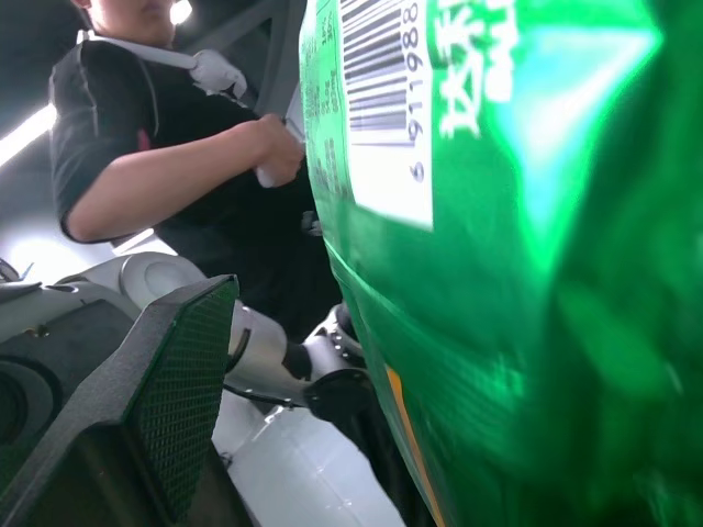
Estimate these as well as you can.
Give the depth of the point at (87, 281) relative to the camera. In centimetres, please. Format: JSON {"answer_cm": 26.8}
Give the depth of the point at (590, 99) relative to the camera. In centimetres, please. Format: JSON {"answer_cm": 7.7}
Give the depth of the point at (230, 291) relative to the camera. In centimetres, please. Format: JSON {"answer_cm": 9.6}
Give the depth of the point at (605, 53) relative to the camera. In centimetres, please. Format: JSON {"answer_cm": 7.4}
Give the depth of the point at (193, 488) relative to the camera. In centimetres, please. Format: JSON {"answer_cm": 7.3}
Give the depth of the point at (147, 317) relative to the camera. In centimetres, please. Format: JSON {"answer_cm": 7.5}
